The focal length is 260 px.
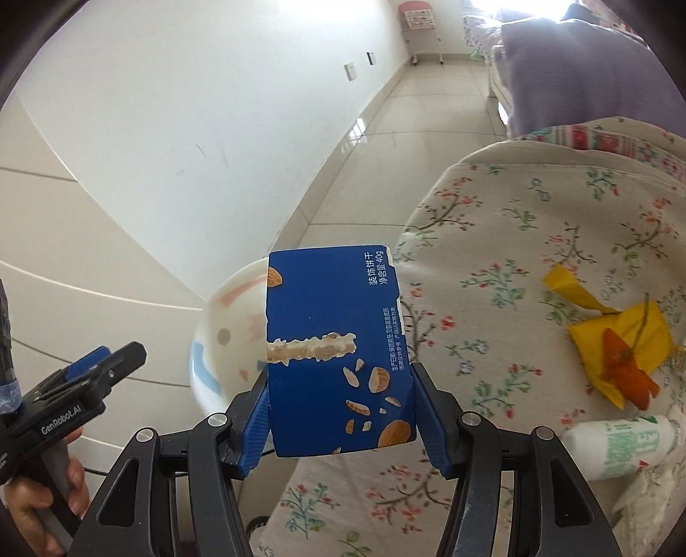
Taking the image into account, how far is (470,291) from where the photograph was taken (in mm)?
179

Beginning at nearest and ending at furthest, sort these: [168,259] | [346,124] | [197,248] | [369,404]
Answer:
[369,404] < [168,259] < [197,248] < [346,124]

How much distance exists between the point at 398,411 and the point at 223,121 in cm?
62.6

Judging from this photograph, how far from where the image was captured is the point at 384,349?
4.19 inches

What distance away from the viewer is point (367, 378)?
0.102 m

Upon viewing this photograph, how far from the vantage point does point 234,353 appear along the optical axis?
0.314 metres

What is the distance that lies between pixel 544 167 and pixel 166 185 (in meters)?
0.547

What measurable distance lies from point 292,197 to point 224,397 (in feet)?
1.988

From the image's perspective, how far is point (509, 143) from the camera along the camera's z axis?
0.168 meters

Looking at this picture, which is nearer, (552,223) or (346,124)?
(552,223)

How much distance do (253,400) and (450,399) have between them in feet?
0.235

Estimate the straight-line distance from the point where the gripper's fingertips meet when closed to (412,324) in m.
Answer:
0.074

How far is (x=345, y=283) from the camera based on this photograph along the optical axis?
114 mm

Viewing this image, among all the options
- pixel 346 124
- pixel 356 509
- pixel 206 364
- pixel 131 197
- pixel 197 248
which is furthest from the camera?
pixel 346 124

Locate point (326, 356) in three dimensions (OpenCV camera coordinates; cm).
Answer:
(-0.7, 2.2, 10.3)

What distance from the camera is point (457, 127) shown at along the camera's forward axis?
0.876 m

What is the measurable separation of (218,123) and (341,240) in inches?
17.50

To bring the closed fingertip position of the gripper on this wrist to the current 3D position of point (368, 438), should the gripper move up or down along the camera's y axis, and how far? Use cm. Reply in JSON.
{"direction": "down", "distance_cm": 1.8}

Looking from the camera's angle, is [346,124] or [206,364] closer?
[206,364]

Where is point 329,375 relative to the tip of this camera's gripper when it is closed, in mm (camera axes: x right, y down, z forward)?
(-7, -7, -28)

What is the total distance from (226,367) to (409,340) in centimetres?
23.0

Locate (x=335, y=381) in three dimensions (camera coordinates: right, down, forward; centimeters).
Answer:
(-0.4, 3.2, 10.1)

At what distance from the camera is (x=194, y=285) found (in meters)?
0.472

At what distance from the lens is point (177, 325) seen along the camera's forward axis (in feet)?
1.107

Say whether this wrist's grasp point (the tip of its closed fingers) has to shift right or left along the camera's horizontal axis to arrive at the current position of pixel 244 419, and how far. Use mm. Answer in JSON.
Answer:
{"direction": "left", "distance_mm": 34}

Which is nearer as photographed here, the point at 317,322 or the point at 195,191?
the point at 317,322

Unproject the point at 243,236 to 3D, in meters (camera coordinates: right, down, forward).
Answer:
(-0.237, -0.153, 0.576)
